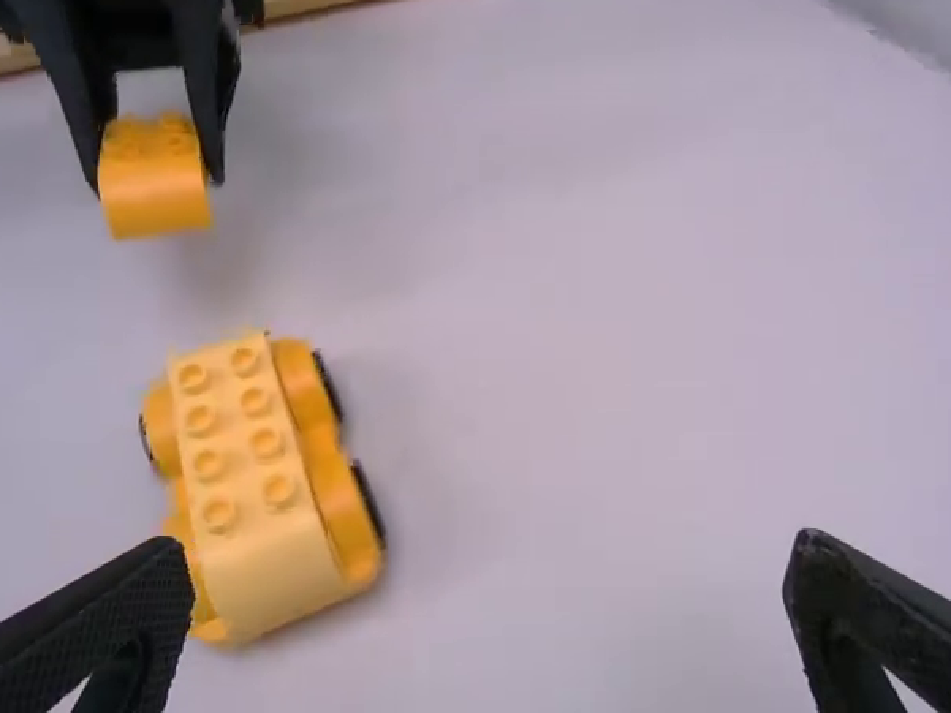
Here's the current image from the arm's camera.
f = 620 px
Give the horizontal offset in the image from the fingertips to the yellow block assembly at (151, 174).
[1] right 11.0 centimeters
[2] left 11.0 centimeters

[2]

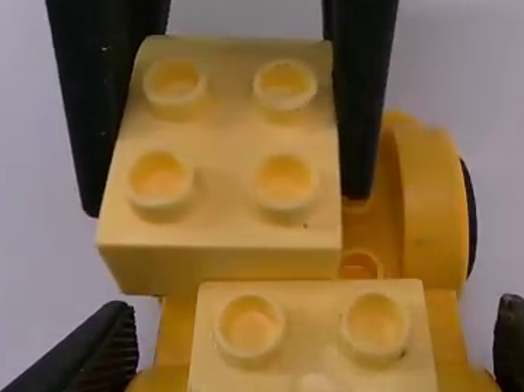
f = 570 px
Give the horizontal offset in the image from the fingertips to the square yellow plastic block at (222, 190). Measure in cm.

Left 1.2 centimeters

